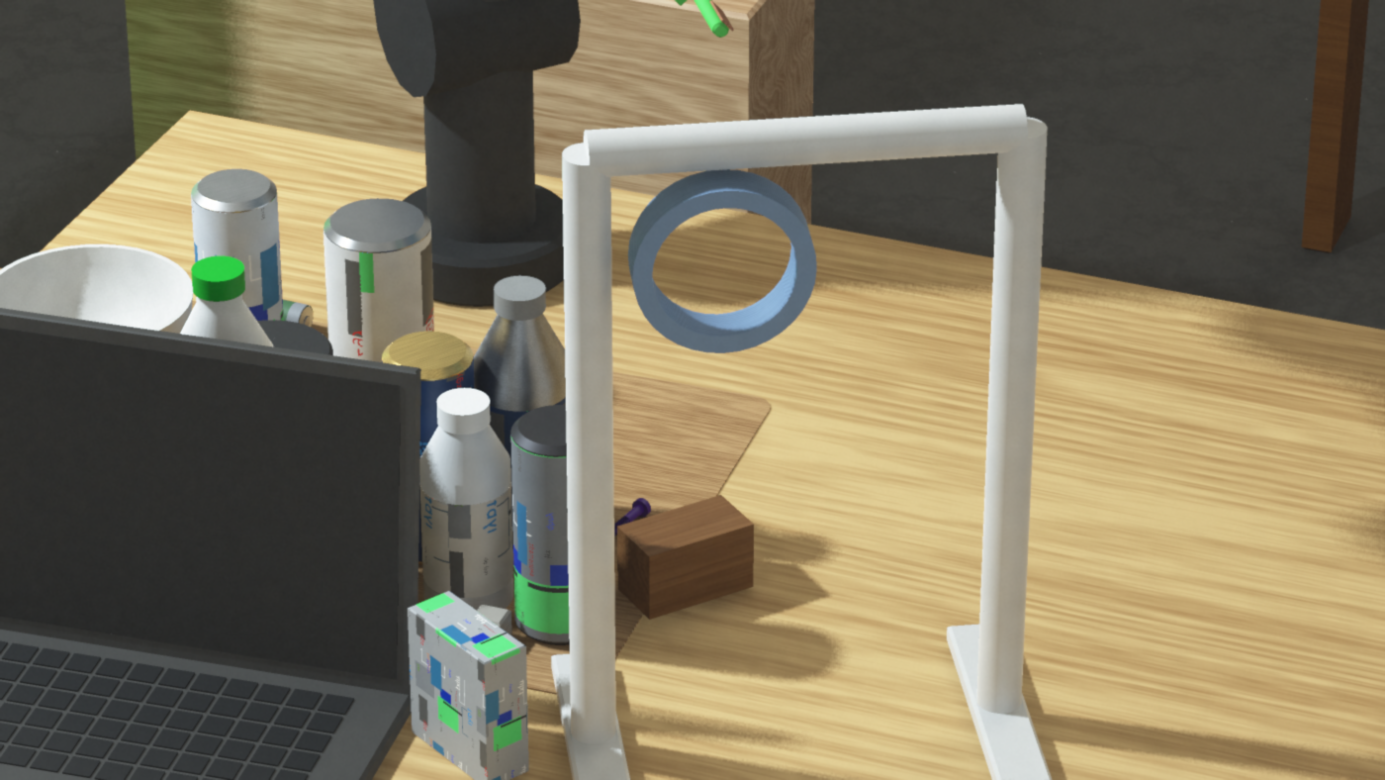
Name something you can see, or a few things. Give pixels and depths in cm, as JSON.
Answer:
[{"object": "can", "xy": [377, 276], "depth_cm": 281.2}]

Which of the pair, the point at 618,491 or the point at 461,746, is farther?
the point at 618,491

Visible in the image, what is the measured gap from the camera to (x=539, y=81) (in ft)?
13.83

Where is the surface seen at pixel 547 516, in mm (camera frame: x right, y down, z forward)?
(-82, 71, 2596)

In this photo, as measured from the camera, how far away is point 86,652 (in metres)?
2.62

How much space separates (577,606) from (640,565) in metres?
0.17

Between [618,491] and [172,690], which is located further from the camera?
[618,491]

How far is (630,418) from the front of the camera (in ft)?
9.40

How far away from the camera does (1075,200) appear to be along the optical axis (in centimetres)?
509.9

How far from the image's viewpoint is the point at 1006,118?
238.0 cm

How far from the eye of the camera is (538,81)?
13.829ft

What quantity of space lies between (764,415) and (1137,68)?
258.8cm

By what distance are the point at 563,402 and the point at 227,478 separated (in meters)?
0.23

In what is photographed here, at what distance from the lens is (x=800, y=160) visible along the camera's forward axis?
2.37 meters

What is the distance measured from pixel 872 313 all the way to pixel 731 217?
0.521ft

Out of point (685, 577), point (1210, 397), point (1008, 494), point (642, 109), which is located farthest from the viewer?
point (642, 109)

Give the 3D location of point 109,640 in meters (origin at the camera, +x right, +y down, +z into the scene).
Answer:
(-0.332, 0.143, 2.622)

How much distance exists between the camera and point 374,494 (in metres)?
2.54
